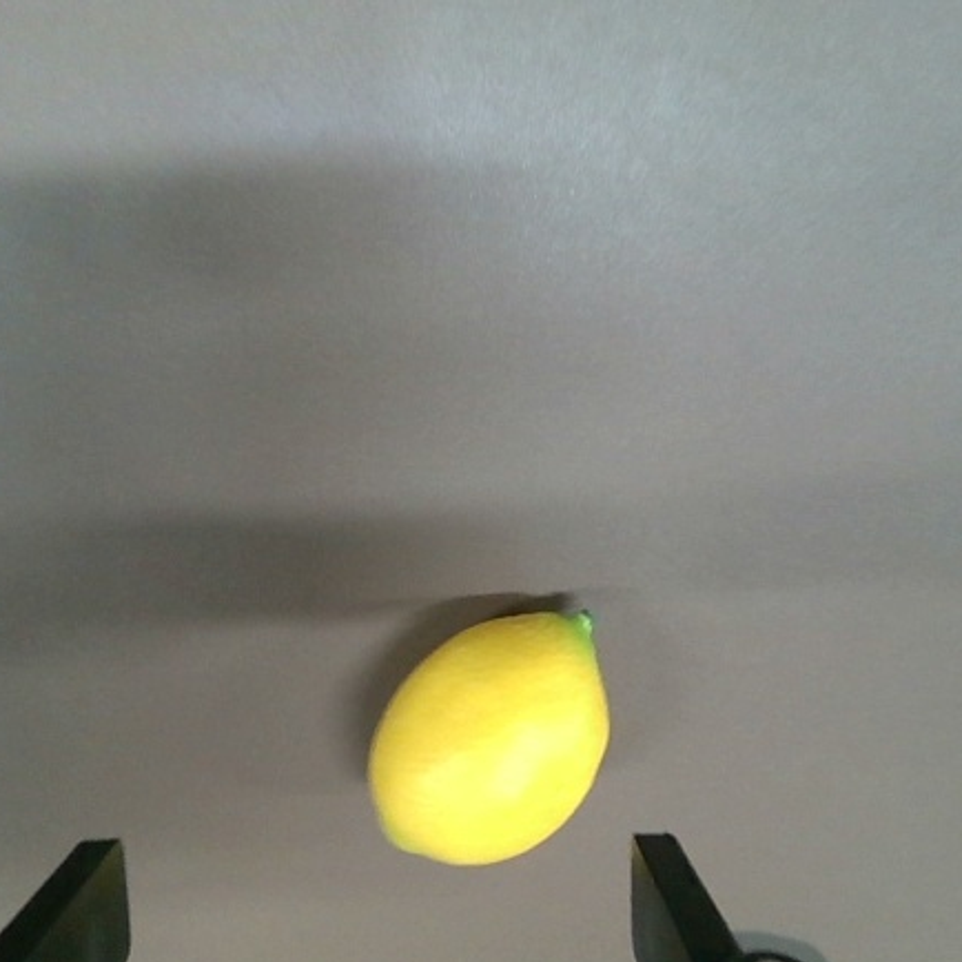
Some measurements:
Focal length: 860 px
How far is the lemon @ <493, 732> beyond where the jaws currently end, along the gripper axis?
5.5 cm
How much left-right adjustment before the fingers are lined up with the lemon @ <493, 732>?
2.5 cm to the right
